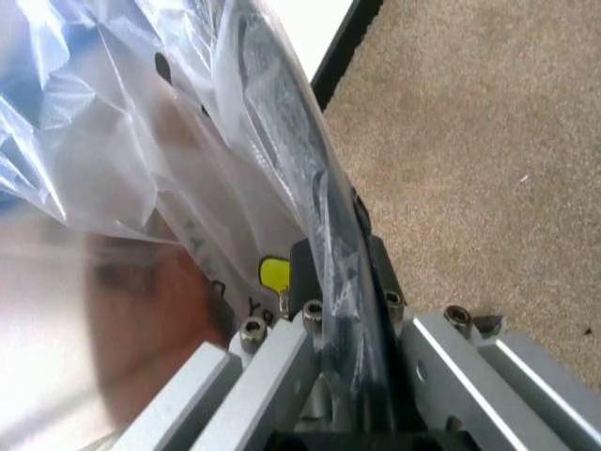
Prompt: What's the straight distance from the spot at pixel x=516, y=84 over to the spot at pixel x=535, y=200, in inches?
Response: Somewhere around 4.3 inches.

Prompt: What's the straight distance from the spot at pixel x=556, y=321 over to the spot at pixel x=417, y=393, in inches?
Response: Somewhere around 12.6 inches.

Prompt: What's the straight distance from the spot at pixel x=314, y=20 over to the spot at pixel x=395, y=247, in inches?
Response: Somewhere around 10.7 inches.

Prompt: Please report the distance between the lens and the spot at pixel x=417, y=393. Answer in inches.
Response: The camera is 3.3 inches from the spot at pixel x=417, y=393.

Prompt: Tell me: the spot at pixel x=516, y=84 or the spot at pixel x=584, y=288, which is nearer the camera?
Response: Closer: the spot at pixel x=584, y=288

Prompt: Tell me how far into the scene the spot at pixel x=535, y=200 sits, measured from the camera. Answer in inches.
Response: Around 13.1 inches.

